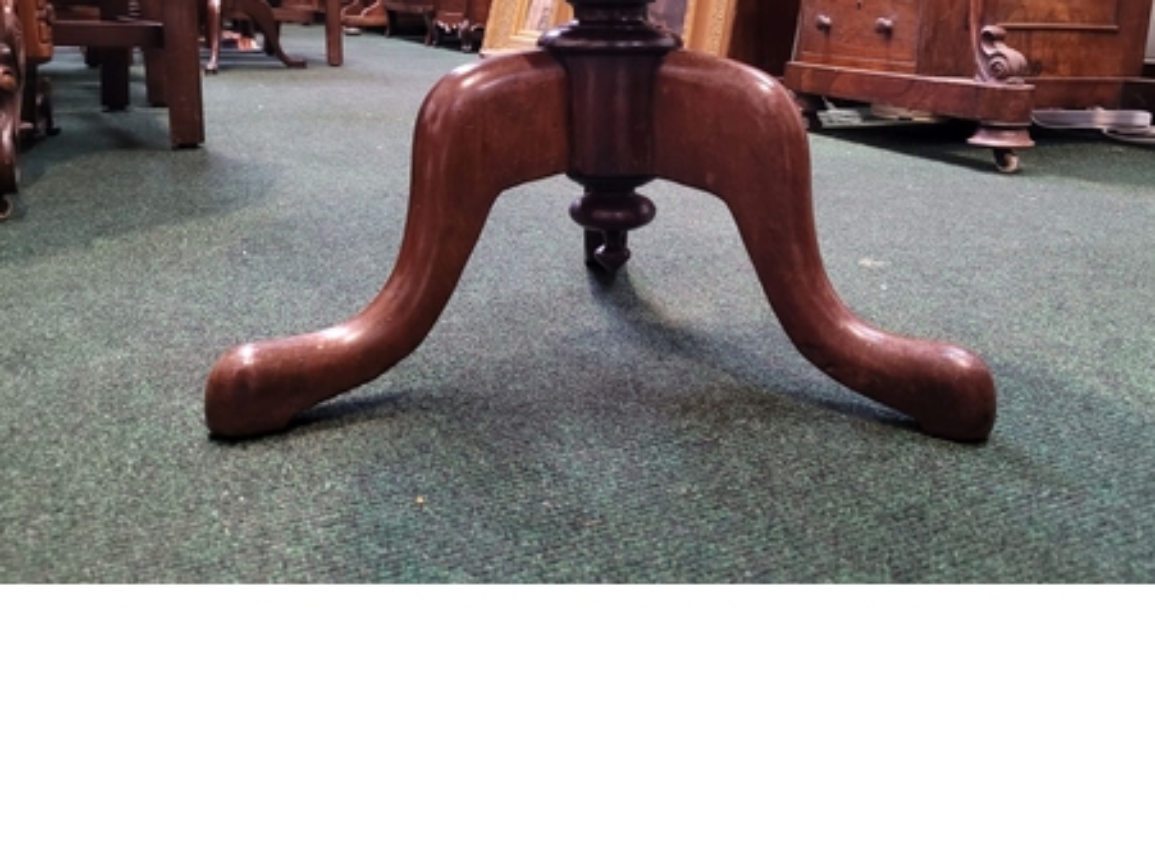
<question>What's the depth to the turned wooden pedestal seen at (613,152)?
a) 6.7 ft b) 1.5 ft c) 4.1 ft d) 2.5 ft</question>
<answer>c</answer>
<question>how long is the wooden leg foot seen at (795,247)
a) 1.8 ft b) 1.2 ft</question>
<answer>b</answer>
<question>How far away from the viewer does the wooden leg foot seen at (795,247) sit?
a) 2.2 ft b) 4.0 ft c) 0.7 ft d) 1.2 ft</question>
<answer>b</answer>
